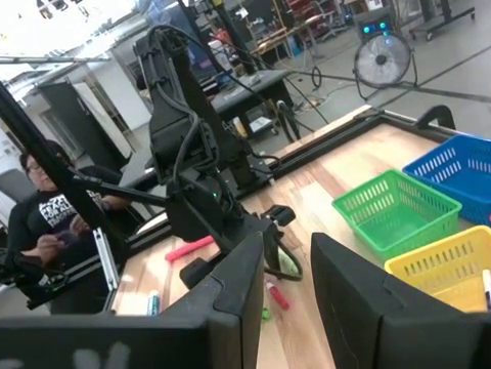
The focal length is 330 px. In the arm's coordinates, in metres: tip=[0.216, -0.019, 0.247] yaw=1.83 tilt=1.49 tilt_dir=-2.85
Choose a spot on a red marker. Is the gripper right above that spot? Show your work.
Red marker: at (275, 292)
Where the gripper would land: below the image
Gap right in the image ~ -0.092 m
Gap up in the image ~ 0.275 m
Image right, in the arm's axes = (cos(yaw), sin(yaw)) = (cos(1.83), sin(1.83)) = (-0.256, 0.967)
Image up, in the arm's axes = (-sin(yaw), cos(yaw)) = (-0.967, -0.256)
Move = gap right * image right + gap up * image up = -0.092 * (-0.256, 0.967) + 0.275 * (-0.967, -0.256) = (-0.242, -0.159) m
Target = tip + move = (0.216, -0.019) + (-0.242, -0.159) = (-0.026, -0.178) m
Distance to move = sqrt((-0.242)**2 + (-0.159)**2) = 0.290 m
Lined up (within 0.02 m)? 0.290 >= 0.02, so no
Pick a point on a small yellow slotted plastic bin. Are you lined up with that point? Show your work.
Small yellow slotted plastic bin: at (441, 268)
Where the gripper would land: below the image
Gap right in the image ~ 0.111 m
Gap up in the image ~ 0.199 m
Image right, in the arm's axes = (cos(yaw), sin(yaw)) = (cos(1.83), sin(1.83)) = (-0.256, 0.967)
Image up, in the arm's axes = (-sin(yaw), cos(yaw)) = (-0.967, -0.256)
Move = gap right * image right + gap up * image up = 0.111 * (-0.256, 0.967) + 0.199 * (-0.967, -0.256) = (-0.221, 0.056) m
Target = tip + move = (0.216, -0.019) + (-0.221, 0.056) = (-0.005, 0.037) m
Distance to move = sqrt((-0.221)**2 + 0.056**2) = 0.228 m
Lined up (within 0.02 m)? 0.228 >= 0.02, so no
